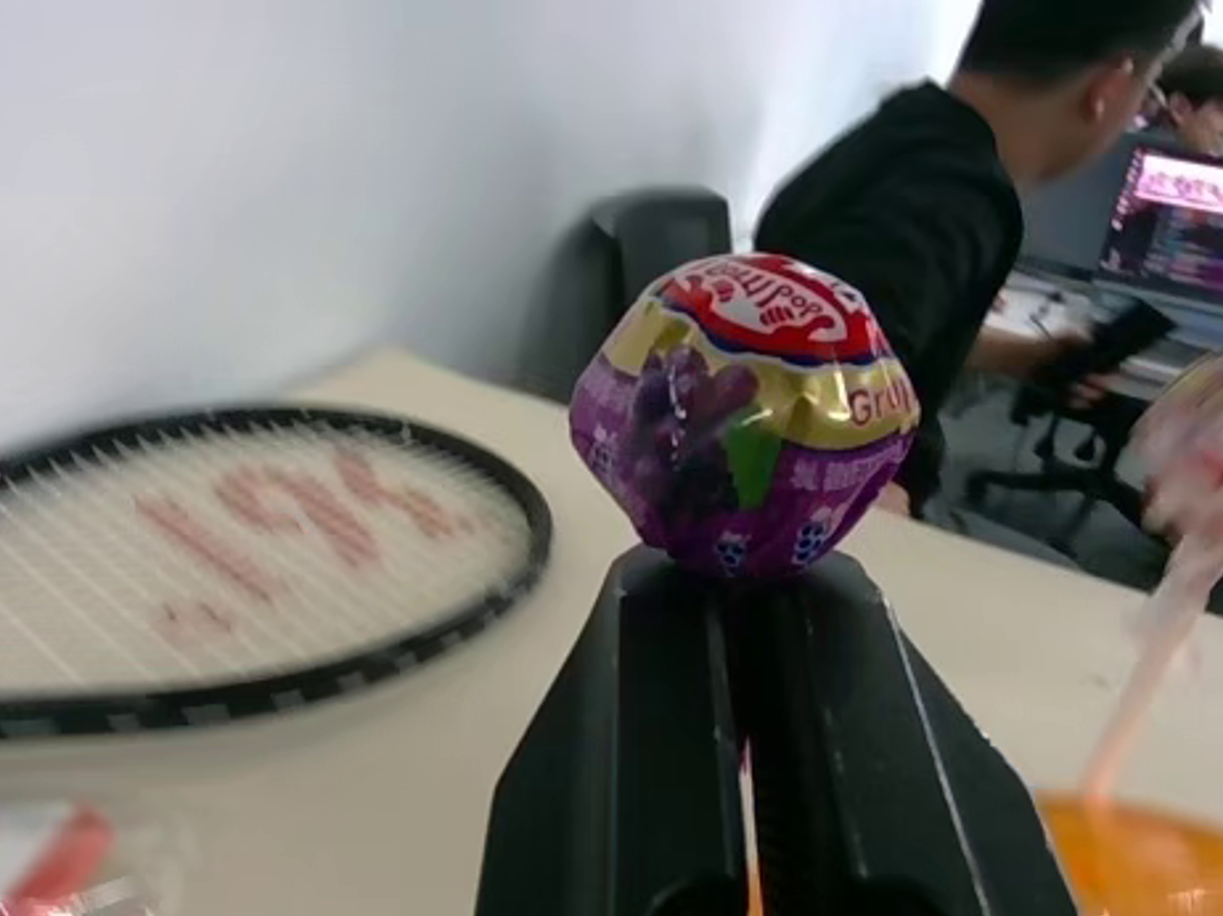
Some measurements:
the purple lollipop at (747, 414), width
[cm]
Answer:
2.6 centimeters
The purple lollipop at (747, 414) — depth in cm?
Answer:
7.9 centimeters
